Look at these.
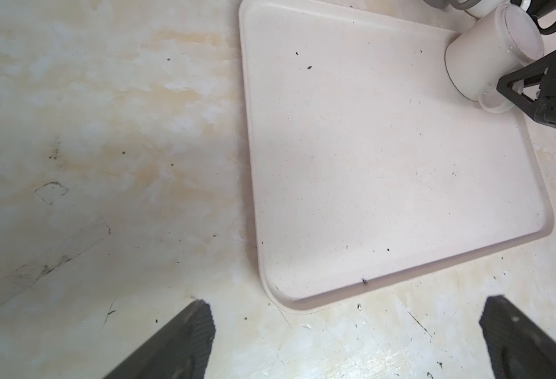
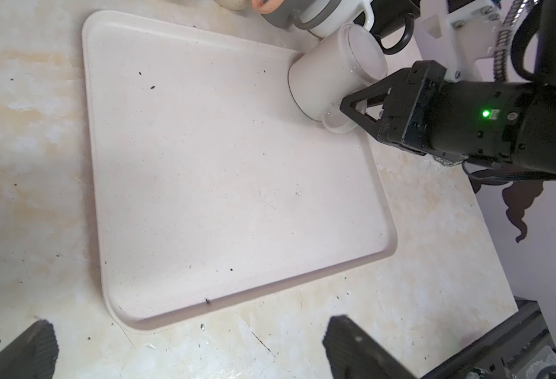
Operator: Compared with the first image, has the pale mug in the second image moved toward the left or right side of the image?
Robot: left
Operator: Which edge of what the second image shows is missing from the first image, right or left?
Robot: right
